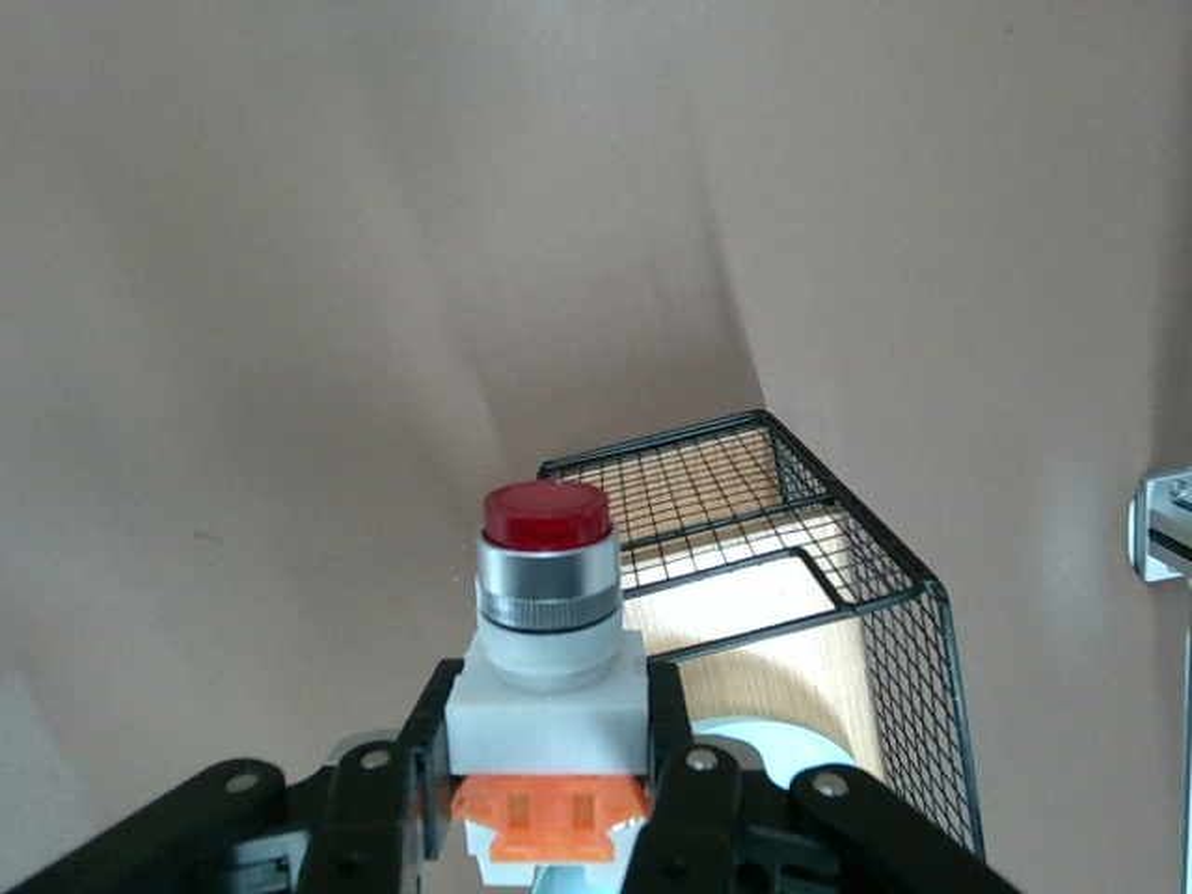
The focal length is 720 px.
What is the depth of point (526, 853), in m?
0.136
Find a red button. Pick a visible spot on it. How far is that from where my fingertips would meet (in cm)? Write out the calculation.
Where the fingertips would meet: at (556, 728), depth ≈ 16.4 cm
Red button: at (548, 513), depth ≈ 13.0 cm
Forward = object depth − fingertip depth = 13.0 − 16.4 = -3.4 cm
Right of the fingertips ≈ 0.1 cm
Down from the fingertips ≈ -5.2 cm
Straight-line distance = √(forward² + right² + down²) = √((-3.4)² + 0.1² + (-5.2)²) = 6.2 cm
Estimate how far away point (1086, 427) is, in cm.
48.9
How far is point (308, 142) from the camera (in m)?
0.428
